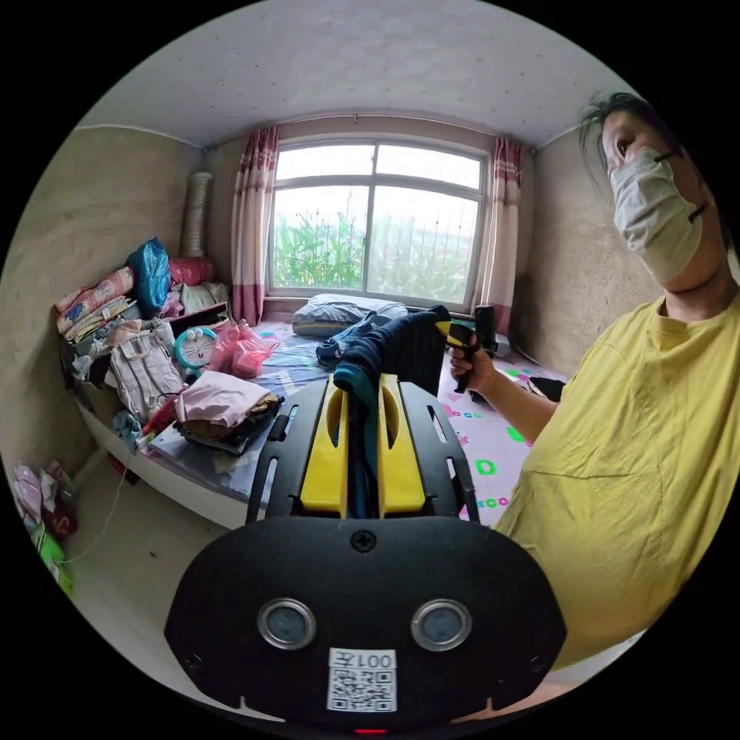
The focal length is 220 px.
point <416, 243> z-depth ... 258 centimetres.
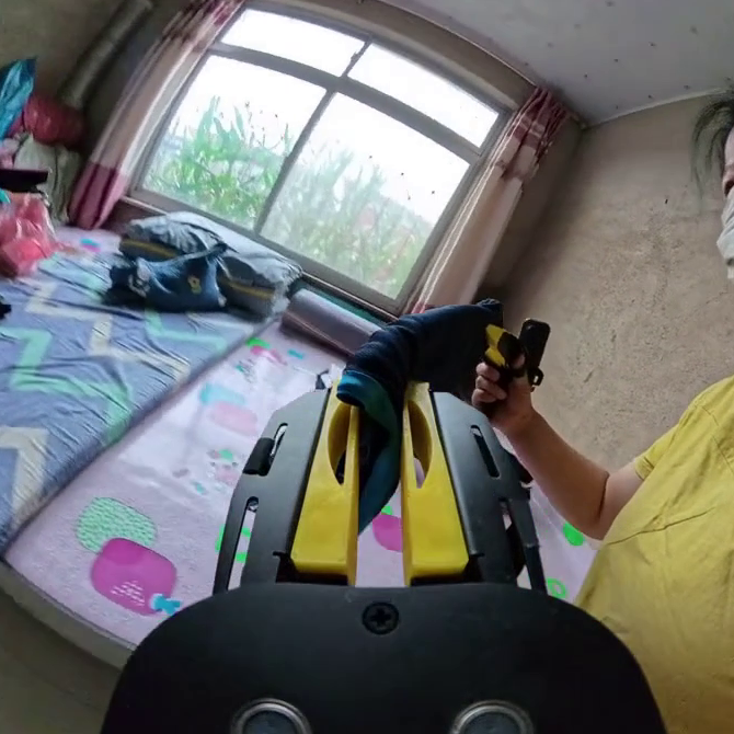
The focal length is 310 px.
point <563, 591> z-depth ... 87 centimetres.
